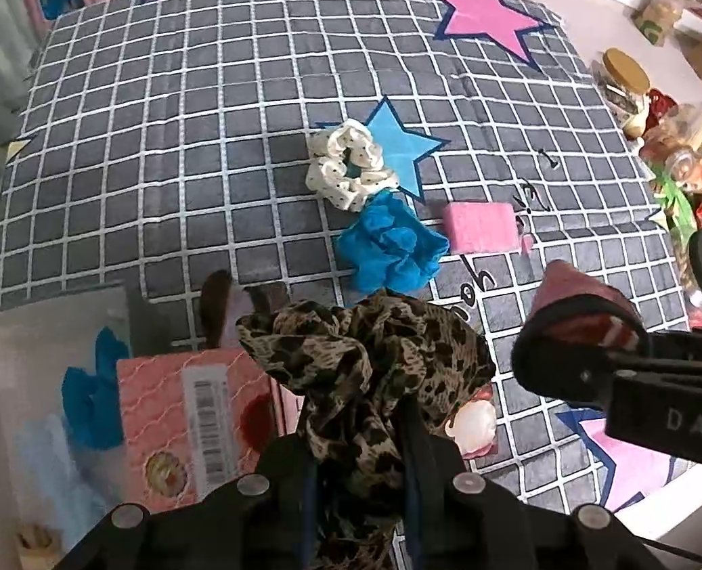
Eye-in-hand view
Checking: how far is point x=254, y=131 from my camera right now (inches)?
15.8 inches.
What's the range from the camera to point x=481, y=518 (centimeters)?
6.6 centimeters.
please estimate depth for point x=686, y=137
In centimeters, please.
67.3 centimeters.
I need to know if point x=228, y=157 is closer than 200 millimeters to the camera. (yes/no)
No.
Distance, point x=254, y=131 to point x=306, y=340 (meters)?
0.353 meters.
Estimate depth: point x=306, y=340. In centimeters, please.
10.4 centimeters.
